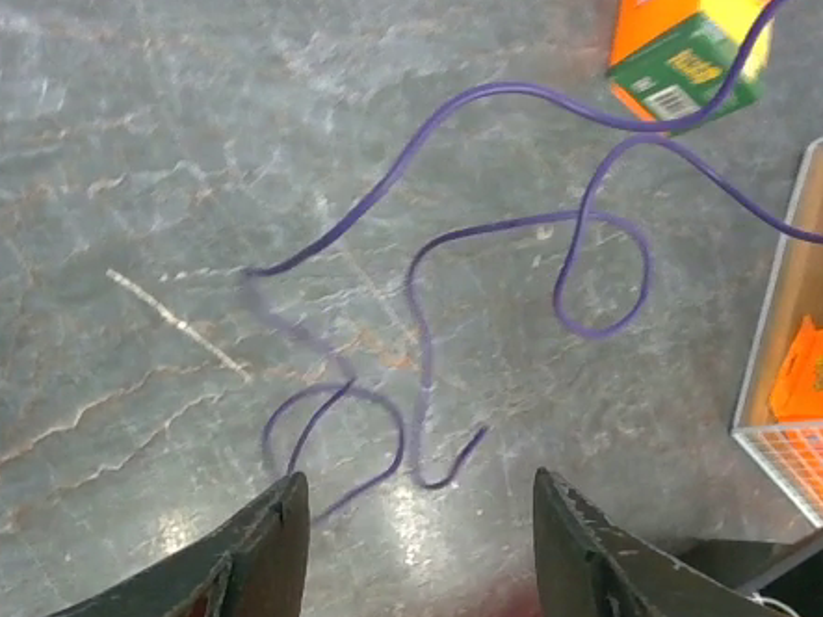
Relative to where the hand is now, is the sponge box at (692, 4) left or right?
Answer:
right
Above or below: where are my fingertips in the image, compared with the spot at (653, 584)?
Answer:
above
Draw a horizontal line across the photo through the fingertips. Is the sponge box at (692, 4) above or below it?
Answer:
above
